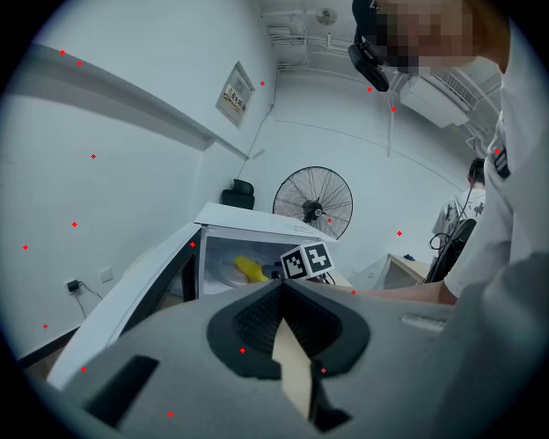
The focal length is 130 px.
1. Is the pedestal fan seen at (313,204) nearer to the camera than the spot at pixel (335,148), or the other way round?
The pedestal fan seen at (313,204)
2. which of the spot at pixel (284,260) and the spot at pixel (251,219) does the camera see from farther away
The spot at pixel (251,219)
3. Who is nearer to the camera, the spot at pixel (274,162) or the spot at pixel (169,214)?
The spot at pixel (169,214)
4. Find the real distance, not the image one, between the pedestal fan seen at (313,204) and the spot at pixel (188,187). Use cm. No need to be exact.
114cm
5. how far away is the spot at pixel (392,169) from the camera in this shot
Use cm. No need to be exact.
133cm
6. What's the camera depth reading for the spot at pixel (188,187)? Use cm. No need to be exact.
107cm
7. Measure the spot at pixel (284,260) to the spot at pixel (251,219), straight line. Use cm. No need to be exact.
21cm
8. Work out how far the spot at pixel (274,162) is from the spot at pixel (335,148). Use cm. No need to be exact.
81cm
